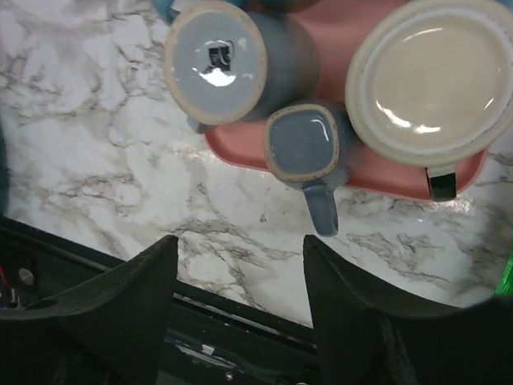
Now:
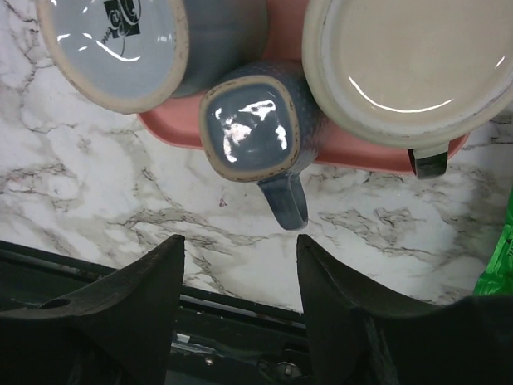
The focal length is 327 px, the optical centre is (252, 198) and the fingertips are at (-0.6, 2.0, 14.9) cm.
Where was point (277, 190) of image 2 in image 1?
[316, 194]
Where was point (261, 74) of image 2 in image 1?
[313, 103]
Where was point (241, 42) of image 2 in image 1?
[297, 86]
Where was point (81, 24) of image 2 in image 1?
[190, 61]
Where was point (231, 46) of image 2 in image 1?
[291, 87]
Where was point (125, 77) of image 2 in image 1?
[215, 99]
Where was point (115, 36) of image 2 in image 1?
[211, 72]
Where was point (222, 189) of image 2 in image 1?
[264, 206]
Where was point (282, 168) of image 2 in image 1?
[323, 173]
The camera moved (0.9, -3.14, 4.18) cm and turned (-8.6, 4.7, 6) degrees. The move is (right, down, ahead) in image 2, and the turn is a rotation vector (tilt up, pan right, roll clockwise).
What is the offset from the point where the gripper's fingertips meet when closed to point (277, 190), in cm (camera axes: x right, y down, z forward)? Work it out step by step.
In image 1: (316, 194)
Lens distortion: small
With the camera's turn undone = (316, 194) rotated by (8.6, -4.7, -6) degrees = (286, 140)
Disparity in y = 140 - 190 = -50 px
Pixels from centre = 140 - 198 = -58 px
Depth = (focal length · move down - pixels from centre · move ahead) / disparity = (327 · (-3.14) - (-58) · 4.18) / (-50) = (-1026.78 - (-242.44)) / (-50) = -784.34 / (-50) = 15.7 cm
Right of the camera = (x - centre x) · depth / focal length = (277 - 252) · 15.7 / 327 = 1.2 cm
Down from the camera = (y - centre y) · depth / focal length = (190 - 198) · 15.7 / 327 = -0.4 cm
Offset = (right, down, depth) - fingertips = (1.2, -0.4, 15.7) - (-0.6, 2.0, 14.9) = (1.8, -2.4, 0.8) cm
Between the fingers? no
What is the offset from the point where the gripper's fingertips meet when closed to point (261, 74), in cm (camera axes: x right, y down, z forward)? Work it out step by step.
In image 1: (313, 103)
Lens distortion: small
With the camera's turn undone = (313, 103) rotated by (8.6, -4.7, -6) degrees = (275, 43)
Disparity in y = 43 - 74 = -31 px
Pixels from centre = 43 - 198 = -155 px
Depth = (focal length · move down - pixels from centre · move ahead) / disparity = (327 · (-3.14) - (-155) · 4.18) / (-31) = (-1026.78 - (-647.9)) / (-31) = -378.88 / (-31) = 12.2 cm
Right of the camera = (x - centre x) · depth / focal length = (261 - 252) · 12.2 / 327 = 0.3 cm
Down from the camera = (y - centre y) · depth / focal length = (74 - 198) · 12.2 / 327 = -4.6 cm
Offset = (right, down, depth) - fingertips = (0.3, -4.6, 12.2) - (-0.6, 2.0, 14.9) = (0.9, -6.6, -2.7) cm
Between the fingers? no
